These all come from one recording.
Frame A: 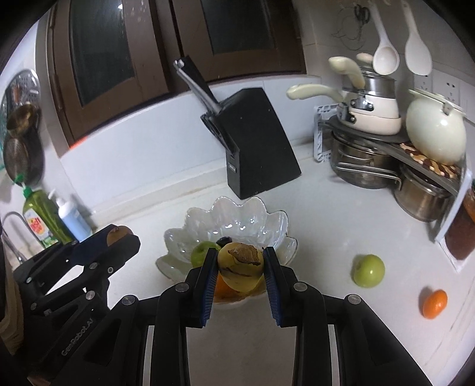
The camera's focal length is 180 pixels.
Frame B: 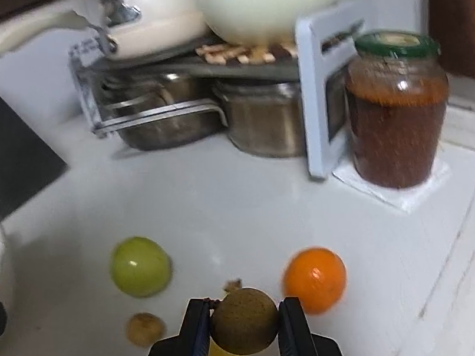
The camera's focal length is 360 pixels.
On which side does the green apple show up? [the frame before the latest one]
right

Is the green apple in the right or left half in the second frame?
left

